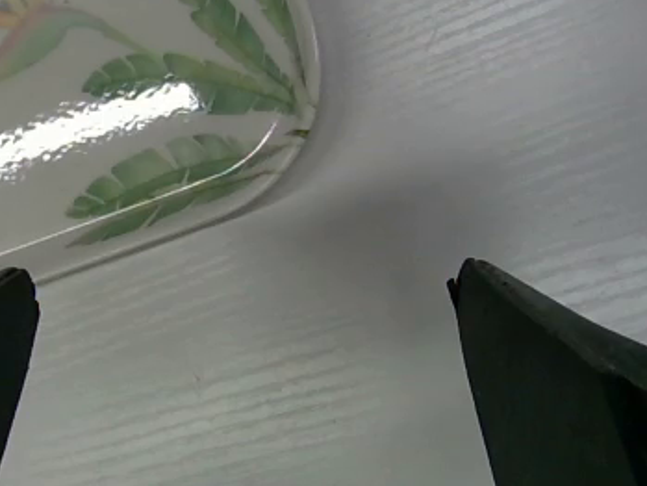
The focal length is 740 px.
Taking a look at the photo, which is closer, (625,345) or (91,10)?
(625,345)

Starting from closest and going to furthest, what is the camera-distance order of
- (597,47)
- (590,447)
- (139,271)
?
(590,447) → (597,47) → (139,271)

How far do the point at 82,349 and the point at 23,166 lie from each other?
6.1 centimetres

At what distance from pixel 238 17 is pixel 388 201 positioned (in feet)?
0.226

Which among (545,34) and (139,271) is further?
(139,271)

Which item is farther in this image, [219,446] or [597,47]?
[219,446]

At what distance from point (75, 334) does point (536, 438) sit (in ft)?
0.534

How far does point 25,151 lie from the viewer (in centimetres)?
22.2

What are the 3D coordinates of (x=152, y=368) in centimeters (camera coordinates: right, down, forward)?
(-5.4, 3.9, 23.0)

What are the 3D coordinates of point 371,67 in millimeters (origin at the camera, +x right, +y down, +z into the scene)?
(14, -50, 208)

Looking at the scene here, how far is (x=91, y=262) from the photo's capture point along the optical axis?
22.6cm

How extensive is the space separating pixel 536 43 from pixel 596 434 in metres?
0.137

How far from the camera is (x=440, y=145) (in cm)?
20.9

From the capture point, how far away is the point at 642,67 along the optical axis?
0.199 m

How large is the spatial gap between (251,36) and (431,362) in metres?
0.109

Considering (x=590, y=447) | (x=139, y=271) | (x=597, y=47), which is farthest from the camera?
(x=139, y=271)

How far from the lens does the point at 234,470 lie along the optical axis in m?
0.232

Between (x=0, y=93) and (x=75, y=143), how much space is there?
0.096 ft

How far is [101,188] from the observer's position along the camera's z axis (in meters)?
0.222

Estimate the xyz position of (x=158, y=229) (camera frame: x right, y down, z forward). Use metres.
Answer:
(-0.051, -0.004, 0.222)

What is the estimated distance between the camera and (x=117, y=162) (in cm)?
22.0

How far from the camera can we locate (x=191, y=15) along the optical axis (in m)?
0.210

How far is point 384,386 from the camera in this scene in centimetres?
22.2
